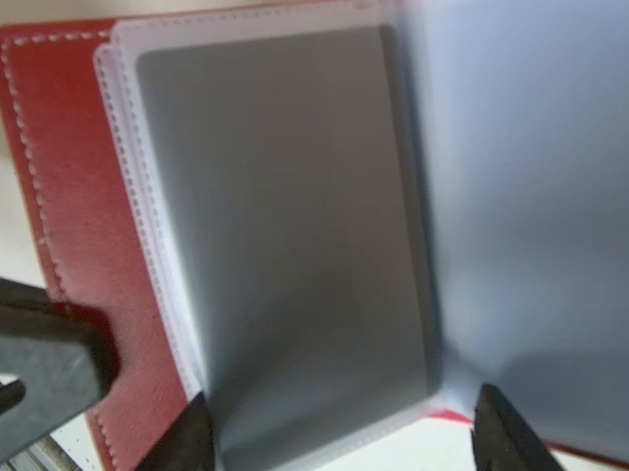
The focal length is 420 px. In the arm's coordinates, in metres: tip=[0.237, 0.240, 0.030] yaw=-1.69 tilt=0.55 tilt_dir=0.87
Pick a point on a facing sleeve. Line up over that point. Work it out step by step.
Facing sleeve: pixel (609, 198)
Going straight down, the gripper lands at: (343, 415)
Gap right in the picture ≈ 0.048 m
Gap up in the picture ≈ 0.048 m
Picture right, in the arm's axes = (cos(yaw), sin(yaw)) = (cos(-1.69), sin(-1.69)) = (-0.119, -0.993)
Picture up, in the arm's axes = (-sin(yaw), cos(yaw)) = (0.993, -0.119)
Move = gap right × picture right + gap up × picture up = 0.048 × (-0.119, -0.993) + 0.048 × (0.993, -0.119) = (0.042, -0.053) m
Goal = tip + move = (0.237, 0.240) + (0.042, -0.053) = (0.279, 0.187) m
Length of the move = √(0.042² + (-0.053)²) = 0.068 m
Already lined up (within 0.02 m)? 0.068 ≥ 0.02, so no
